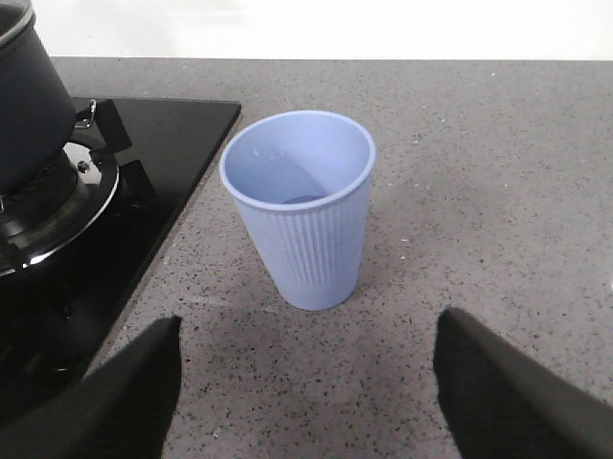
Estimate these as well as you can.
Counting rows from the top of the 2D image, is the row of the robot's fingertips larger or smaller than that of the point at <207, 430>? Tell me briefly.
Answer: The row number is smaller for the robot's fingertips.
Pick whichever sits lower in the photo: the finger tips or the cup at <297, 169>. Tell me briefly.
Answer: The finger tips are lower in the photo.
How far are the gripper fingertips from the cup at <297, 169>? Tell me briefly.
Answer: From the fingertips, the distance to the cup at <297, 169> comes to 0.179 meters.
